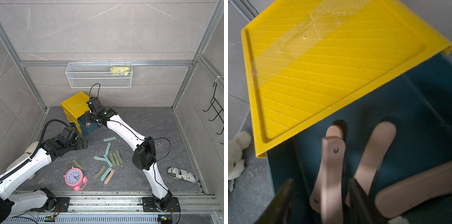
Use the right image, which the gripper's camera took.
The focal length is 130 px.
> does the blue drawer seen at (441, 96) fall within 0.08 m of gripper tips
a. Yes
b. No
b
